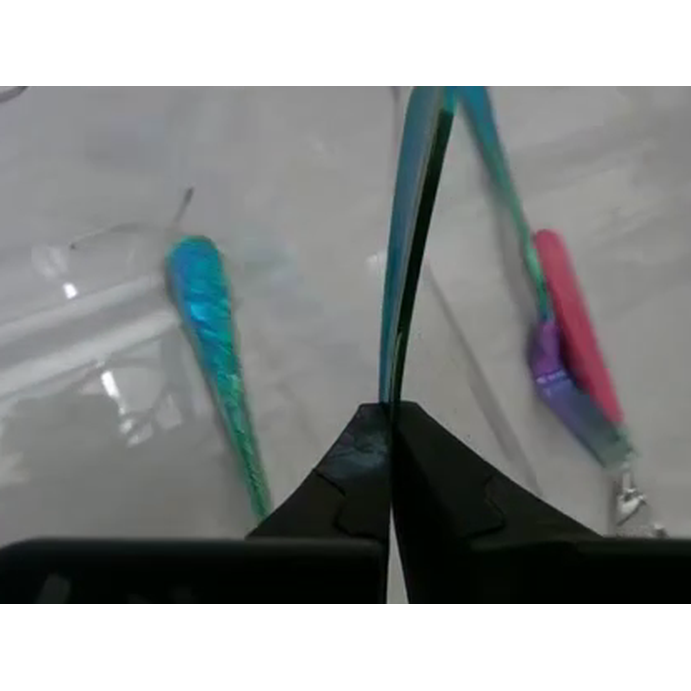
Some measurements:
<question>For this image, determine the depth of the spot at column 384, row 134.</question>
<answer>226 mm</answer>
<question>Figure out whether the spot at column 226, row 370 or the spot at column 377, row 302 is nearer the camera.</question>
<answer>the spot at column 226, row 370</answer>
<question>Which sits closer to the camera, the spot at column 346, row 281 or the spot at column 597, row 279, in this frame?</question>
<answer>the spot at column 346, row 281</answer>
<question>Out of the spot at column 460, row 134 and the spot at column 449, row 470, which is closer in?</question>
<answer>the spot at column 449, row 470</answer>
